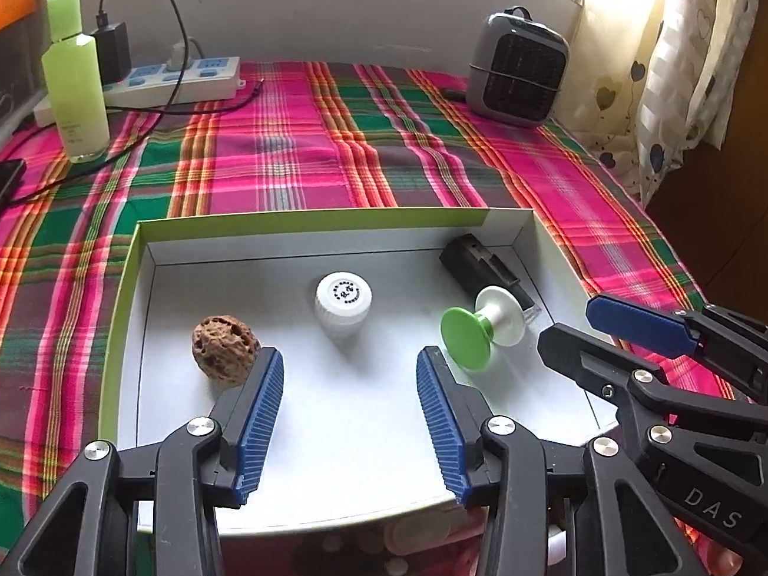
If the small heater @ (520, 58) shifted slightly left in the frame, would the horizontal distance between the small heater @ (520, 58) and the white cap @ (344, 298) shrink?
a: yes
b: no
a
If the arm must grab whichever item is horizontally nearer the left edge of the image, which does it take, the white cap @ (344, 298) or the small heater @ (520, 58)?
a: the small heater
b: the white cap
b
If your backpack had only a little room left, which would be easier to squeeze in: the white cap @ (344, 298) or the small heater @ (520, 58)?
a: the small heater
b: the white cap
b
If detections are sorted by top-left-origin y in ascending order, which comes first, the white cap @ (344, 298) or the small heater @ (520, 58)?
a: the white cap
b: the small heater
b
